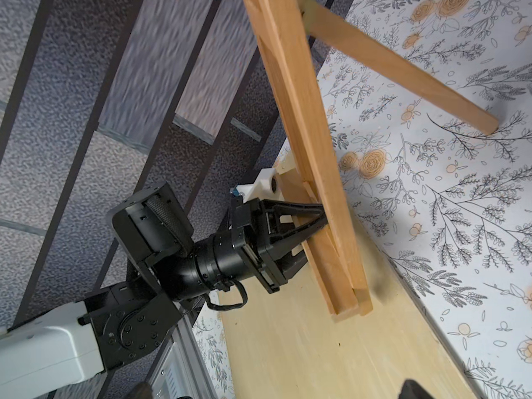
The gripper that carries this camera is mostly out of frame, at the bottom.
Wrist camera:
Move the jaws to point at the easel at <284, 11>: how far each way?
Right 4 mm / up 116 mm.
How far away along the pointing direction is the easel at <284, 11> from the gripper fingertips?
100 mm.
